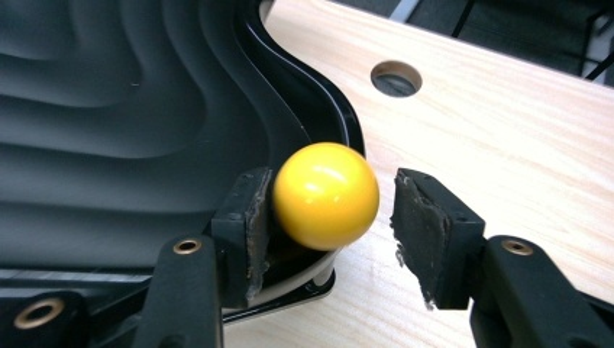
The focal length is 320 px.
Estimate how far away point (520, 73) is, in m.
0.308
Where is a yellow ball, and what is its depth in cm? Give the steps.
Position in the image: (325, 187)
Edge pixels: (302, 150), (348, 242)
Size in pixels = sqrt((348 - 302)^2 + (242 - 150)^2) = 103 px
Physical size: about 3.2 cm
Depth = focal length * physical size / size in pixels = 320 * 3.2 / 103 = 9.9 cm
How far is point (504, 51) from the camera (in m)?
1.208
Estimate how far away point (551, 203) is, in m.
0.238
